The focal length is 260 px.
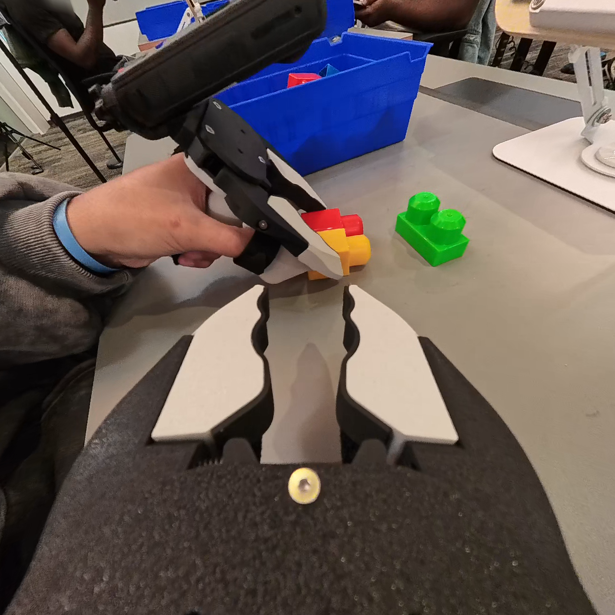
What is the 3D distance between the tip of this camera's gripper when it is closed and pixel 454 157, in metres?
0.34

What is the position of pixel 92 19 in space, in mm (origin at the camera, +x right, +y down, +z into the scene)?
(-1143, -1534, 1373)

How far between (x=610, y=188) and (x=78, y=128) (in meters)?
4.96

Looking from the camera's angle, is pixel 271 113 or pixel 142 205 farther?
pixel 271 113

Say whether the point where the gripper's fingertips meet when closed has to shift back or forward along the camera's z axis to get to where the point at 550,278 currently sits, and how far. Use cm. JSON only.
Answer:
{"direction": "forward", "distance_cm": 6.7}

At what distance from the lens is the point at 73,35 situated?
146.5 centimetres

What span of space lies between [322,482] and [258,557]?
0.01 meters

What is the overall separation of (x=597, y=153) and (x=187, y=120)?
416 millimetres

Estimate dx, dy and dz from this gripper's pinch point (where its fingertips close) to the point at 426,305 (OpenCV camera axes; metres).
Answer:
(0.098, 0.008, 0.067)

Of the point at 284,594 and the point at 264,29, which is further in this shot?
the point at 264,29

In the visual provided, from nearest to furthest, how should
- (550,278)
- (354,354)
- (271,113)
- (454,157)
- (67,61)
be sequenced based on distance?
(354,354) < (550,278) < (271,113) < (454,157) < (67,61)

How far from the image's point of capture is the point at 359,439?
0.07m

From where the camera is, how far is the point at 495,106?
417mm

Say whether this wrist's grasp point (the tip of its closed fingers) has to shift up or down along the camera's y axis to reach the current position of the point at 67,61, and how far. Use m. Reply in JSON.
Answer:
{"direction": "up", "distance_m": 1.477}

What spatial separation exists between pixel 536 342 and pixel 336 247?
16.0 centimetres

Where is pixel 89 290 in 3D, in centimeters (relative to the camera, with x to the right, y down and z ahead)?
(-17.7, -1.4, 21.0)

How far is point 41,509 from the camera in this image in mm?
213

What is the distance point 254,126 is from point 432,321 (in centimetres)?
28.0

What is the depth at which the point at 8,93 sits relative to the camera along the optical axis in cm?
315.9

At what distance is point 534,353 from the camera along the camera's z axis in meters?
0.18

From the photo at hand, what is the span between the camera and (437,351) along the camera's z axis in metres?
0.09

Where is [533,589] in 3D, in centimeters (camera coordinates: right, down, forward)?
(3.3, 4.2, 3.8)

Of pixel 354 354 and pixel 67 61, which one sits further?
pixel 67 61

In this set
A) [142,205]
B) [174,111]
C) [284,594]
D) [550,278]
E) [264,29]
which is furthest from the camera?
[550,278]

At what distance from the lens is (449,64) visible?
0.58 metres

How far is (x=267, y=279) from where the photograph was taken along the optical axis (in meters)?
0.22

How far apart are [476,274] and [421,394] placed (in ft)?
0.64
